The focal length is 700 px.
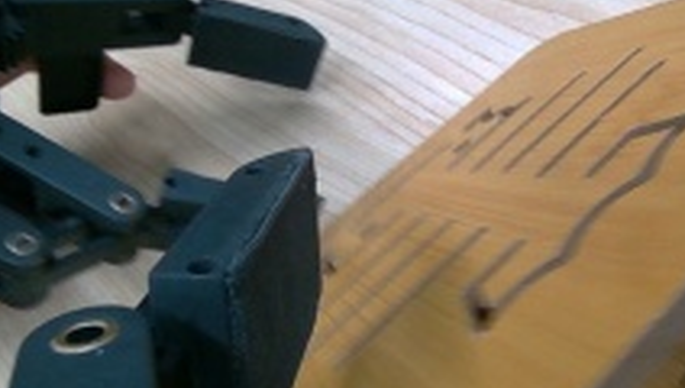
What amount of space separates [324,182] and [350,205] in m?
0.026

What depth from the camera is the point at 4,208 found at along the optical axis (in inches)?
6.53

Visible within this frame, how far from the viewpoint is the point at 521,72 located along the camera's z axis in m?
0.189

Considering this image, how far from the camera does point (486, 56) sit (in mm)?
226

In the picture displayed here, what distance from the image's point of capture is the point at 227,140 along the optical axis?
252 millimetres

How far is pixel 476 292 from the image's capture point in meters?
0.095

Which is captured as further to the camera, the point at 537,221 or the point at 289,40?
the point at 289,40

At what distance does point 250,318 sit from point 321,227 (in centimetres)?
13.4

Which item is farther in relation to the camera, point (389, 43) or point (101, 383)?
point (389, 43)

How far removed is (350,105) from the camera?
238mm

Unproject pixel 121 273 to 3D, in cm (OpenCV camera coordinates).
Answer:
(-6.8, 2.4, 23.1)

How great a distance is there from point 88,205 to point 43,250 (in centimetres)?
1.3

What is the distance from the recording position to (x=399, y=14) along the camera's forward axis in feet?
0.840

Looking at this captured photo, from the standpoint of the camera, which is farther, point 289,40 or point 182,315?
point 289,40

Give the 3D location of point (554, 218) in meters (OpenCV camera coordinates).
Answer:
(0.030, 0.003, 0.096)

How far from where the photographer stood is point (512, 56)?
221 millimetres
